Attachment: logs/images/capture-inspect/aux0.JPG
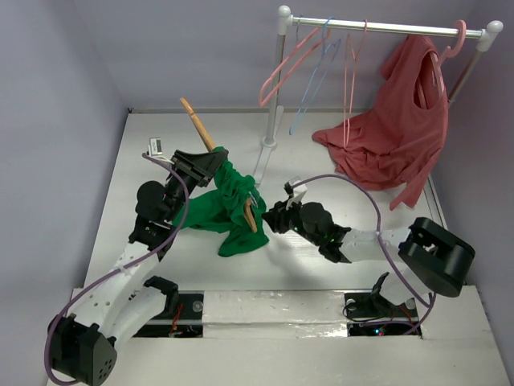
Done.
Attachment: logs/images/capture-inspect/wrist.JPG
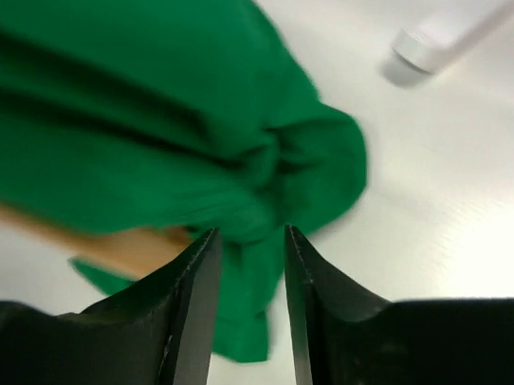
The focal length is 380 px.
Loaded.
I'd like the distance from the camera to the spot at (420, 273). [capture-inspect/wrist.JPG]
approximately 21.2 cm
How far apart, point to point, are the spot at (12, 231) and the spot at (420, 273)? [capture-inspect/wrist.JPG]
approximately 34.0 cm
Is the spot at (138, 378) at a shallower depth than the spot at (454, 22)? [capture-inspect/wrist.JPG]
yep
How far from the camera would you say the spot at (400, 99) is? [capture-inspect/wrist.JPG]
approximately 25.5 cm
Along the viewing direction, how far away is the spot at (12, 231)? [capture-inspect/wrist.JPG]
approximately 34.1 cm
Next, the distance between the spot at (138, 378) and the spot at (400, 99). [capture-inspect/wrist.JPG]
approximately 24.6 cm
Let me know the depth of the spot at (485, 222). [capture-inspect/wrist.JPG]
approximately 21.0 cm
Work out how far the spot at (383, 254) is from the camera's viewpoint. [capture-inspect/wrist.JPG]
approximately 22.3 cm
